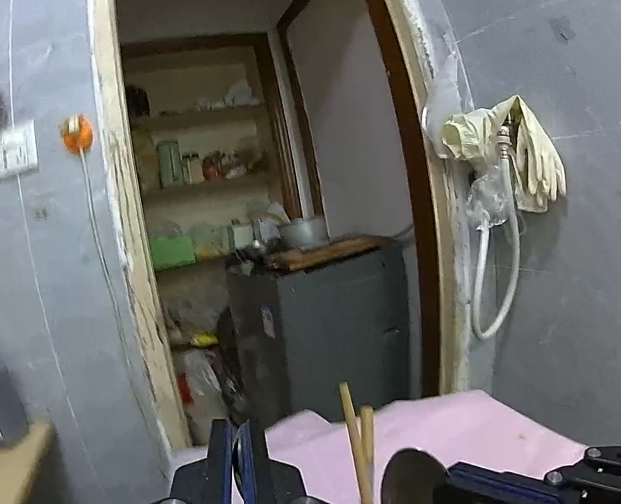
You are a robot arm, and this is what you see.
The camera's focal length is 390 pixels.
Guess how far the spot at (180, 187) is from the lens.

192.7 centimeters

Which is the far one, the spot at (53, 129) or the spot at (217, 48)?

the spot at (217, 48)

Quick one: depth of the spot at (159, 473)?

65.3 centimeters

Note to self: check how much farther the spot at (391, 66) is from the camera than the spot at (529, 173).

25.5 centimeters

